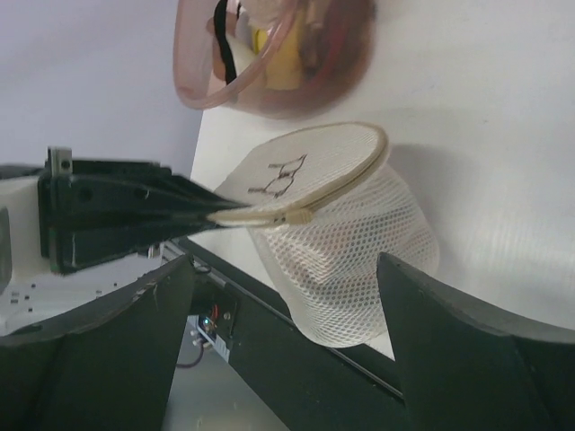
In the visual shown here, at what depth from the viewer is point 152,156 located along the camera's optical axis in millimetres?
878

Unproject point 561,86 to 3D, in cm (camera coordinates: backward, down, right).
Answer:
(-28.5, -11.0, 22.3)

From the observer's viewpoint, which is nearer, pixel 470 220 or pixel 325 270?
pixel 325 270

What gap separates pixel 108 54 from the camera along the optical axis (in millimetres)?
775

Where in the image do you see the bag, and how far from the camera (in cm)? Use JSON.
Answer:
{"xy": [359, 260], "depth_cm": 26.2}

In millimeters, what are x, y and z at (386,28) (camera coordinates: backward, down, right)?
(-436, -241, 123)

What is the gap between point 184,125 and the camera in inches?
35.84

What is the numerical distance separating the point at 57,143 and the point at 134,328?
2.719ft

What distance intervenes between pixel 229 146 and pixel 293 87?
11.55 inches

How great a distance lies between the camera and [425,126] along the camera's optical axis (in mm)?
377

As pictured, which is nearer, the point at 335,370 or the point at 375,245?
the point at 375,245

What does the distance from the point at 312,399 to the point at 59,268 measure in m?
0.360

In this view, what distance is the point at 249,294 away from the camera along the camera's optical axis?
1.962ft

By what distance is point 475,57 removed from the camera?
0.344 meters

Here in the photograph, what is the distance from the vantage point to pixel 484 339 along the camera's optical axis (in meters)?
0.069

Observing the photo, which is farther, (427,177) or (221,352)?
(221,352)

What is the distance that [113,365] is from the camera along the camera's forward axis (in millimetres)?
82

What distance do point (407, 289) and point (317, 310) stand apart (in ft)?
0.558
